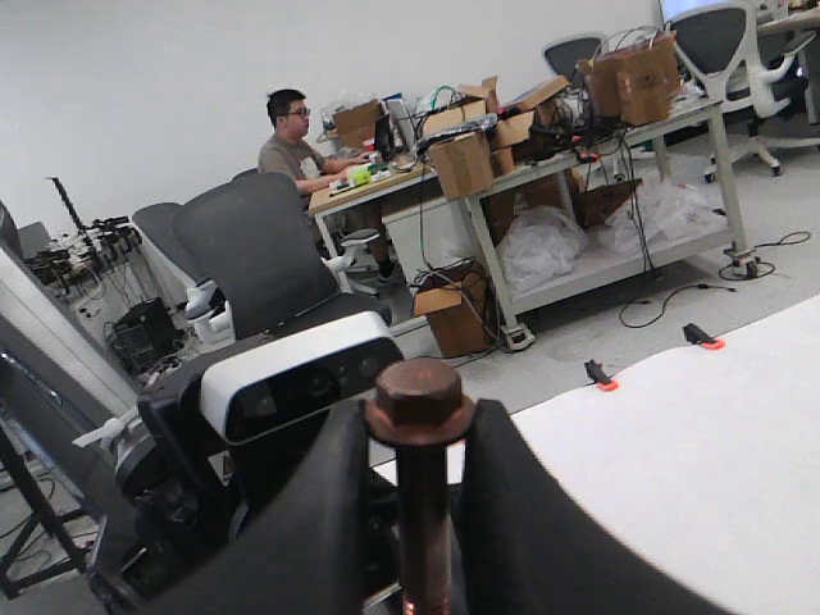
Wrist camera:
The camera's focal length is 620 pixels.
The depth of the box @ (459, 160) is 243.3 cm.
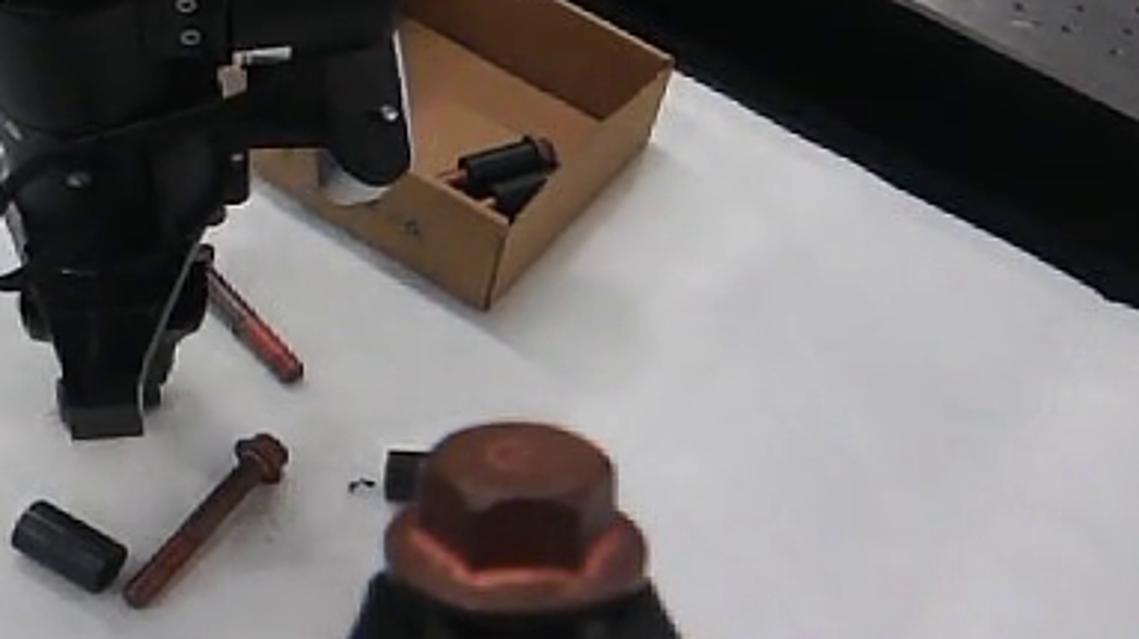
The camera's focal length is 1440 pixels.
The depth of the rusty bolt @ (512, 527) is 10.1 cm.
